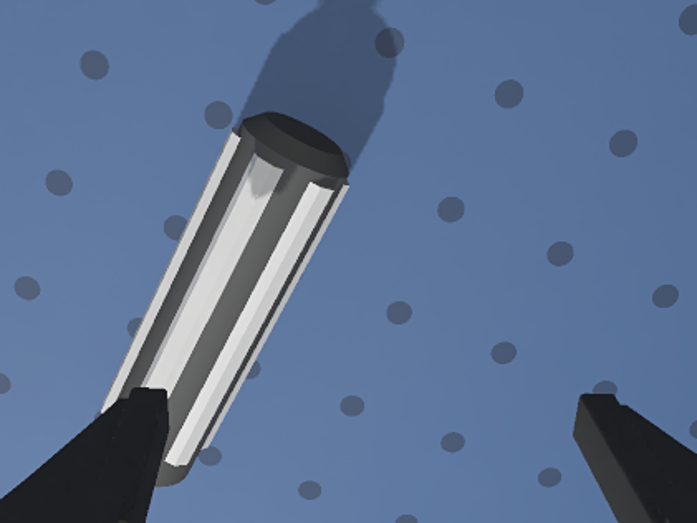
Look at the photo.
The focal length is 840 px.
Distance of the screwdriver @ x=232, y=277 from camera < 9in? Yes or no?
Yes.
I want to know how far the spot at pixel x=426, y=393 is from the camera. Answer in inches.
7.3in.
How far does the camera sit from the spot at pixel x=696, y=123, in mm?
166mm.
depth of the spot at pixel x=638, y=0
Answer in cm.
15.7cm.
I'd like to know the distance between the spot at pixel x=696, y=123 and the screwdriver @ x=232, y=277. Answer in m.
0.094m.
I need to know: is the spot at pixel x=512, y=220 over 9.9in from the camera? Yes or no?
No.
